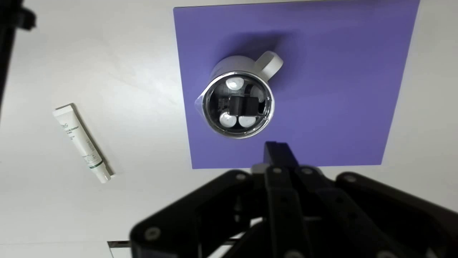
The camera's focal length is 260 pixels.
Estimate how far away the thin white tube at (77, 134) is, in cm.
43.3
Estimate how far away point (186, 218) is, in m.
0.09
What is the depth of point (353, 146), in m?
0.45
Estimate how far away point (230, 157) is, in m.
0.47
